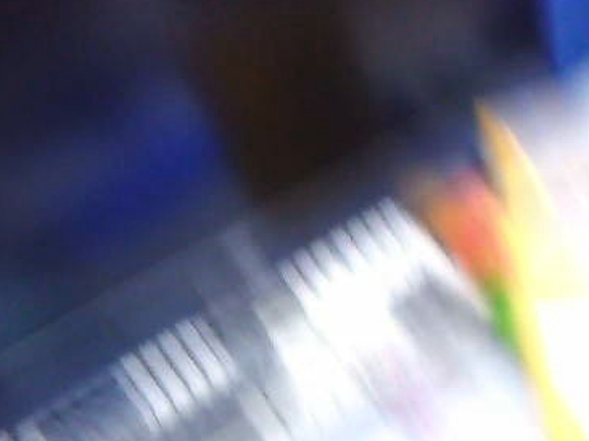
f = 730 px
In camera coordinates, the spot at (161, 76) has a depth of 468 mm.
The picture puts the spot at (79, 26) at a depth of 434 mm.
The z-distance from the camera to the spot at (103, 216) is 484 mm.
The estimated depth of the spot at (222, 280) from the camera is 548 mm.
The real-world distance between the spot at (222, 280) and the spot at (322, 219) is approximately 92 mm.
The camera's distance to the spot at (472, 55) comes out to 578 mm.
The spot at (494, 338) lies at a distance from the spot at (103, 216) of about 353 mm.
